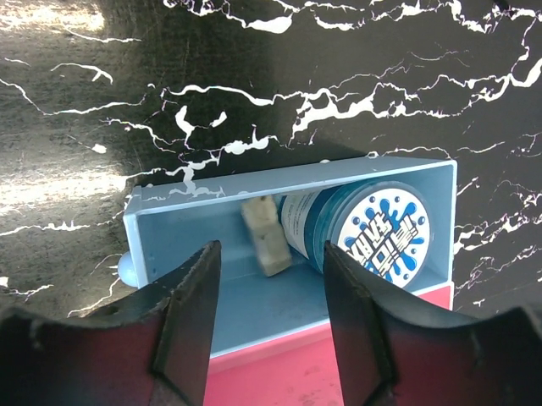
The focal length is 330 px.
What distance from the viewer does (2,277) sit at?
180 millimetres

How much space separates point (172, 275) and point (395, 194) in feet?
0.377

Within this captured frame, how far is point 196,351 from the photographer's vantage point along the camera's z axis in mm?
103

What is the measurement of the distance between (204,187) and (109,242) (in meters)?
0.073

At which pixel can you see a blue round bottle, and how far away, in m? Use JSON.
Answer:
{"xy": [373, 233], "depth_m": 0.165}

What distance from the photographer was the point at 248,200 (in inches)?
8.20

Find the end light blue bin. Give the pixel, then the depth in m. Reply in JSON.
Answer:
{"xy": [178, 254], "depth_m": 0.206}

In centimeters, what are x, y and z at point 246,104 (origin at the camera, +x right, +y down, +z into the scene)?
(-1.7, -6.2, 20.2)

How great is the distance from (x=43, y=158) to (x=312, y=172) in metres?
0.144

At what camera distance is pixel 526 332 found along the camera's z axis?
3.4cm

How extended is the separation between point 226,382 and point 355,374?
109 mm

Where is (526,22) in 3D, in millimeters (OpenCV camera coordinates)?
(199, -146, 260)

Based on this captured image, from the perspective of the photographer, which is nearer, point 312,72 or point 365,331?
point 365,331

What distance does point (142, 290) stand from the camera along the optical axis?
0.092 m

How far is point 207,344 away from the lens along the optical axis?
119mm

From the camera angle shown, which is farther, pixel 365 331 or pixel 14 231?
pixel 14 231

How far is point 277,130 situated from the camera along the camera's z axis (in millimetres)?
213

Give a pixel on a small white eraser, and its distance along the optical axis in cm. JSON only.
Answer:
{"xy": [267, 233], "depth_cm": 21.1}

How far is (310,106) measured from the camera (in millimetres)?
216

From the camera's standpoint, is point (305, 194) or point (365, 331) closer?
point (365, 331)

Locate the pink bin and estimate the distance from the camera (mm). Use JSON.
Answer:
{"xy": [279, 381], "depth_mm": 190}
